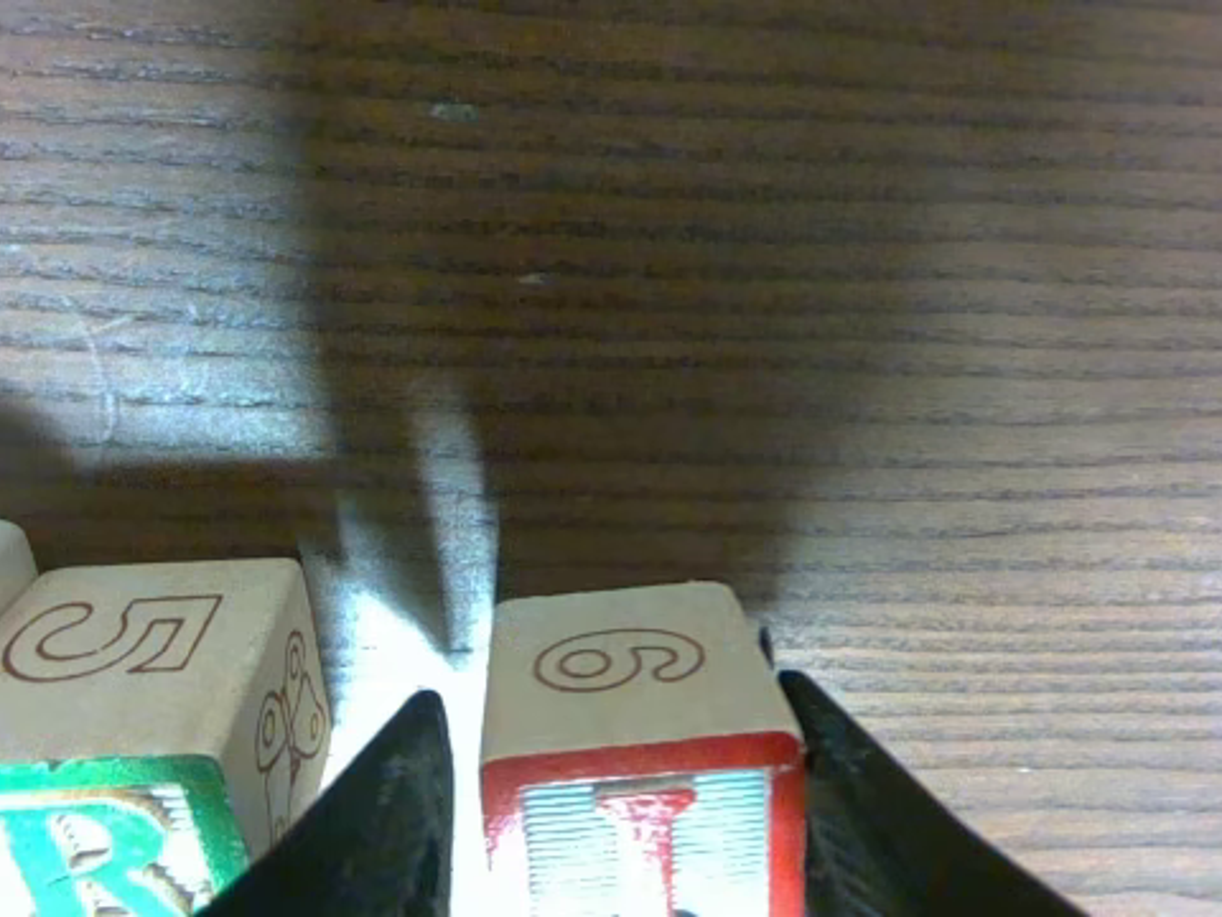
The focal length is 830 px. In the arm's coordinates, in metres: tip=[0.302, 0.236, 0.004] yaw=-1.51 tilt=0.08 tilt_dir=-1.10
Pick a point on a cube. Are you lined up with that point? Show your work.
Cube: pixel (642, 747)
Going straight down, the gripper lands at: (591, 758)
Error right in the image ≈ 0.004 m
Error up in the image ≈ 0.015 m
Image right, in the arm's axes = (cos(yaw), sin(yaw)) = (cos(-1.51), sin(-1.51)) = (0.061, -0.998)
Image up, in the arm's axes = (-sin(yaw), cos(yaw)) = (0.998, 0.061)
Move = error right * image right + error up * image up = 0.004 * (0.061, -0.998) + 0.015 * (0.998, 0.061) = (0.015, -0.003) m
Goal = tip + move = (0.302, 0.236) + (0.015, -0.003) = (0.317, 0.233) m
Distance to move = sqrt(0.015^2 + (-0.003)^2) = 0.015 m
Lined up (within 0.02 m)? 0.015 < 0.02, so yes
